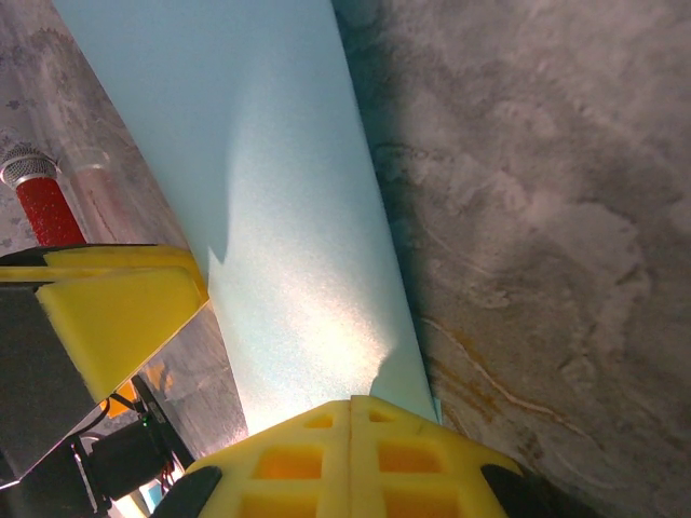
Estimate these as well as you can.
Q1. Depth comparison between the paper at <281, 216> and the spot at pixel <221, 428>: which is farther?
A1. the spot at pixel <221, 428>

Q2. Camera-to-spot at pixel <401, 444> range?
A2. 7.1 cm

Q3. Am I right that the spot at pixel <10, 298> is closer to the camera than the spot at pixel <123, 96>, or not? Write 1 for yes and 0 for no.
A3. 1

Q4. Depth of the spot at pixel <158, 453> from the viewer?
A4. 42.3 cm

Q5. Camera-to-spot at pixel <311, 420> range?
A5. 8.0 cm

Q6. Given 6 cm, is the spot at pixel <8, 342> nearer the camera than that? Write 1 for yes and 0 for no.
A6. 0

